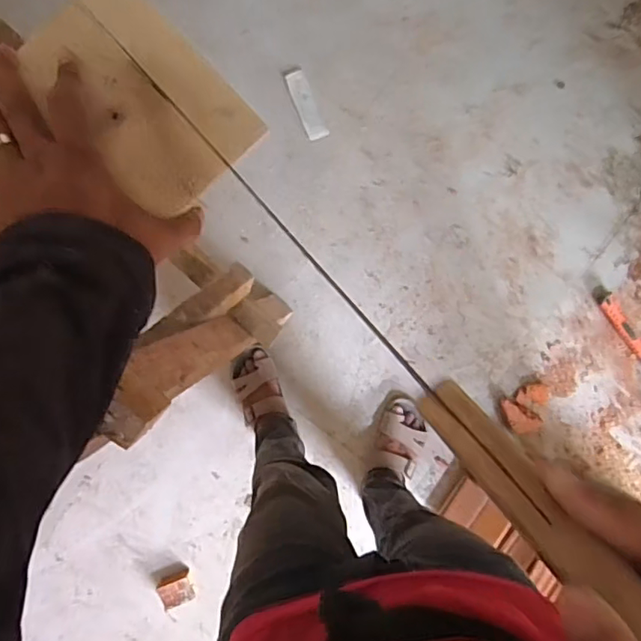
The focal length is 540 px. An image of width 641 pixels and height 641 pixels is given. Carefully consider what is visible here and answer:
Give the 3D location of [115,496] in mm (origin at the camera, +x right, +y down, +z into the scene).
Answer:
(-474, 408, 1253)

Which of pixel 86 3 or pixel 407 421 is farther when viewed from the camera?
pixel 407 421

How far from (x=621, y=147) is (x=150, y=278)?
47.72 inches

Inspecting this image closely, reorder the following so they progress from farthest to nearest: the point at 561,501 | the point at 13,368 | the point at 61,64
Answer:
the point at 61,64
the point at 13,368
the point at 561,501

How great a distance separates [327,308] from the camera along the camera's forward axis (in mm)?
1227

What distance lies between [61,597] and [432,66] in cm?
148.3

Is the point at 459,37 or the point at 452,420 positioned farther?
the point at 459,37

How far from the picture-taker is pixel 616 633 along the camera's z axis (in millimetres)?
184

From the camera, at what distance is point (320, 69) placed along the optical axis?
118.6 cm

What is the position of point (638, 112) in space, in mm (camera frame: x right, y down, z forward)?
(706, -461, 1201)

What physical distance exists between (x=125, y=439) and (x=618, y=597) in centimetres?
37.0

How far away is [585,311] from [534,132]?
422 mm

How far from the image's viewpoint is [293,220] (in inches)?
45.91

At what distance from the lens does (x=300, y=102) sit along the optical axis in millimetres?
1188

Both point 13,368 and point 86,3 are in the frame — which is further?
point 86,3

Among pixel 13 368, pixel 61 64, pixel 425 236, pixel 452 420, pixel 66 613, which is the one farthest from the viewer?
pixel 66 613

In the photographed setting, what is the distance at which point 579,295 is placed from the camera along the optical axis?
4.040 feet

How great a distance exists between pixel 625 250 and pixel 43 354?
1.288 metres

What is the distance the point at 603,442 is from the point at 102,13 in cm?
129.6

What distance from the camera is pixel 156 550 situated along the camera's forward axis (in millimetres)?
1260

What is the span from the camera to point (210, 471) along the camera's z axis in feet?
4.096

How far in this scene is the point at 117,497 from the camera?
125.2 cm

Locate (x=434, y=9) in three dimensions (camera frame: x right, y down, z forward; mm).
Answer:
(253, -689, 1198)
